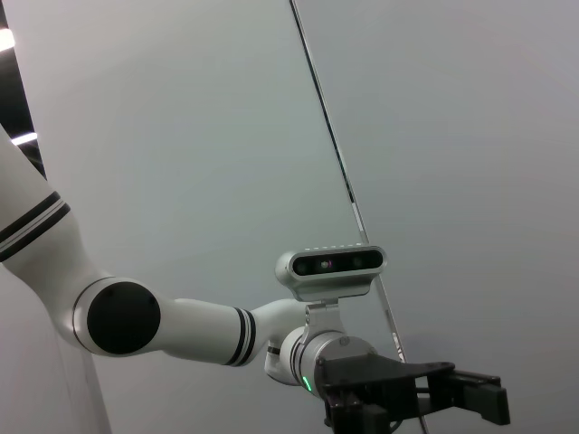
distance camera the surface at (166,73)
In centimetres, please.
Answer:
71.0 cm
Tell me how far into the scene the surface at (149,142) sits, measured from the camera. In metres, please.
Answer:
0.709 m
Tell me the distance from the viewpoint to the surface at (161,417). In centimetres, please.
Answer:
67.7 cm
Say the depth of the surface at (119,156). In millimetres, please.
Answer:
711 mm
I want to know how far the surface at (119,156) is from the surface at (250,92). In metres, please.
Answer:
0.187 m
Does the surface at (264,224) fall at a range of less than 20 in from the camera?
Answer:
nope
